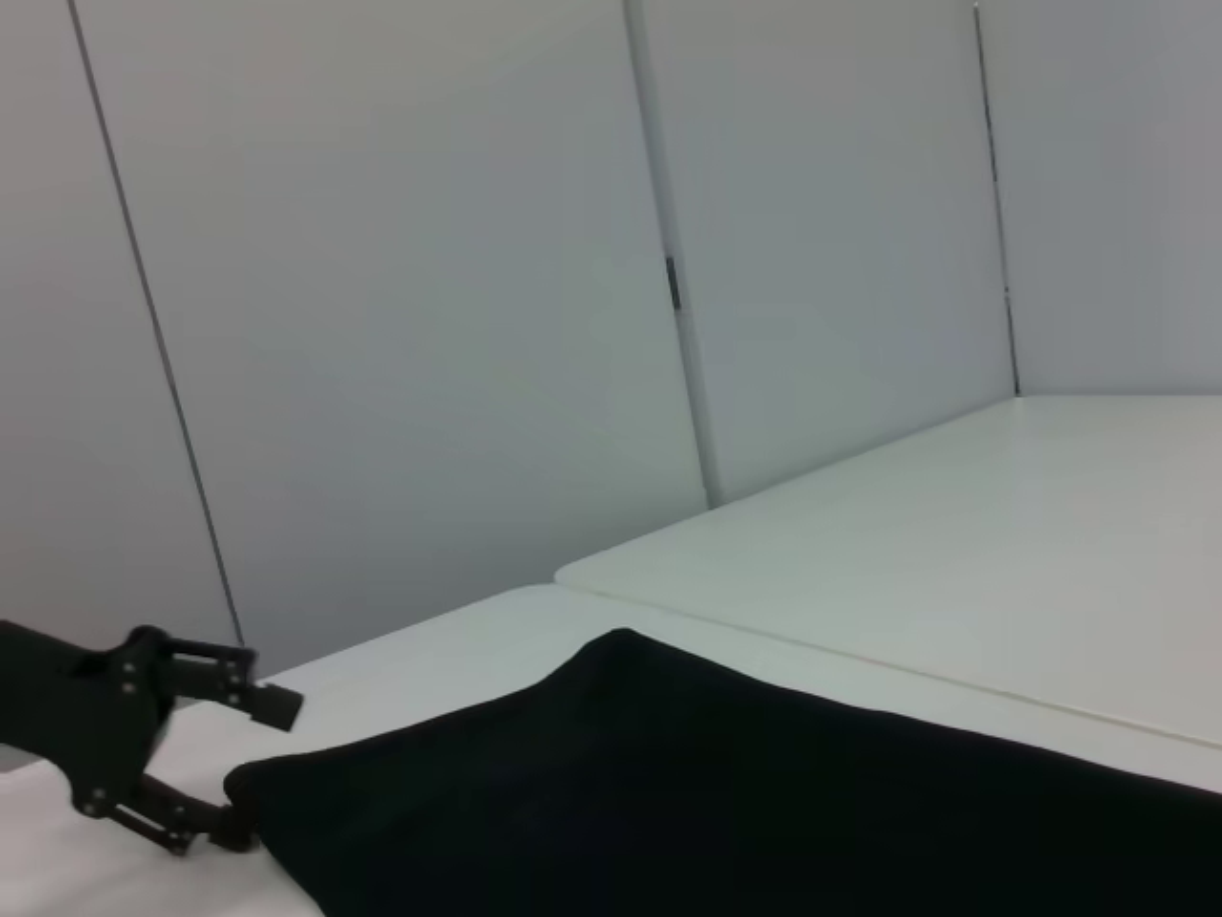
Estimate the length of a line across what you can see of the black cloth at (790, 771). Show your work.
Physical span: about 40.1 cm
Edges: (230, 774), (1115, 770)
Span in pixels = sqrt((1115 - 230)^2 + (774 - 770)^2) = 885 px
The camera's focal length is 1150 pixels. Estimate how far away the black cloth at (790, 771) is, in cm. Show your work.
Distance = focal length * physical span / span in pixels = 1150 * 40.1 / 885 = 52.1 cm
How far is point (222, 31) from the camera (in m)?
0.805
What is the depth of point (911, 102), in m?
1.085
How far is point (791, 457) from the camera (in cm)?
105.8
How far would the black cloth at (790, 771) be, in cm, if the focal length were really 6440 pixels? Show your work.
Distance = focal length * physical span / span in pixels = 6440 * 40.1 / 885 = 291.8 cm
